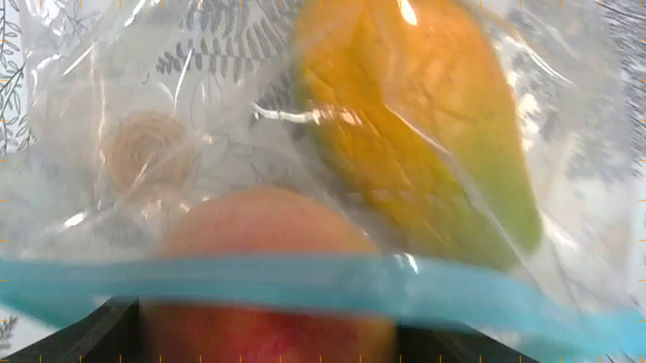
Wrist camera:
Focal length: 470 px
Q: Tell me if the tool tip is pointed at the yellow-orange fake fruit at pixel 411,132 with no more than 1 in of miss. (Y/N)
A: N.
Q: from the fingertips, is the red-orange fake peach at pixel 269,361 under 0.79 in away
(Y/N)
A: N.
